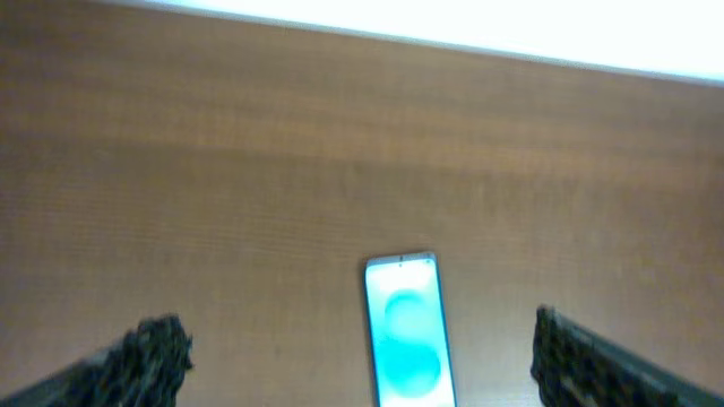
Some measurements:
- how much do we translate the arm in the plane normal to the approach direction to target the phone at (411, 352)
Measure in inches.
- Right by 1.8 inches / down by 8.3 inches
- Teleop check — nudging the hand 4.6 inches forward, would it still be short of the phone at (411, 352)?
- Yes
